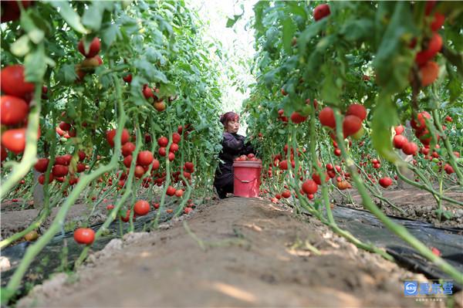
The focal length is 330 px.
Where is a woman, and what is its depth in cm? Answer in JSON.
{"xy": [229, 154], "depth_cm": 339.6}
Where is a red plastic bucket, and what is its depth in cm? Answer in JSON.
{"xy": [246, 178], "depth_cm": 291.4}
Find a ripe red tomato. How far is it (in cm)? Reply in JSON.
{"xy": [430, 50], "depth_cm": 72.0}
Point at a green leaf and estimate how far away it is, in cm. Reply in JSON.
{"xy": [385, 128], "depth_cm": 75.9}
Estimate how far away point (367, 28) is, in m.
0.774
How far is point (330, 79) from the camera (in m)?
0.922
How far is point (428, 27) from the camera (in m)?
0.716
